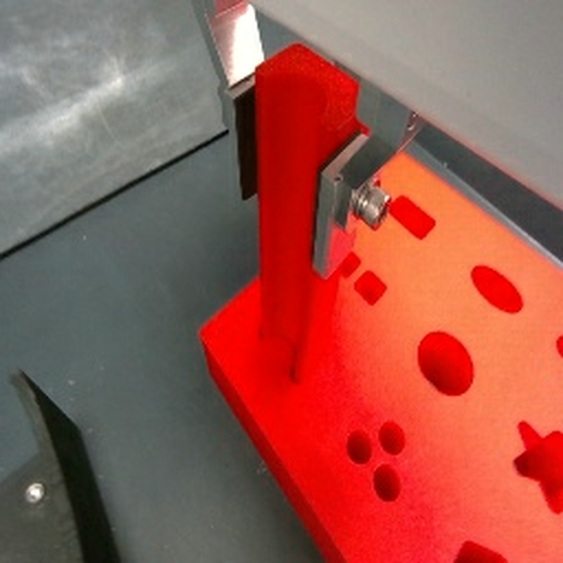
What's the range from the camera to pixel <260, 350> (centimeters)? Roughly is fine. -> 23 cm
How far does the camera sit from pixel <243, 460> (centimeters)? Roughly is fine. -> 24 cm
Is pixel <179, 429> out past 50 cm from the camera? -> no
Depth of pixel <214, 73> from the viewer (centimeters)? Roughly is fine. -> 40 cm
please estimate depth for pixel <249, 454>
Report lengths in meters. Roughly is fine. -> 0.24 m
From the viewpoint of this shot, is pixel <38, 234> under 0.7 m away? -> yes
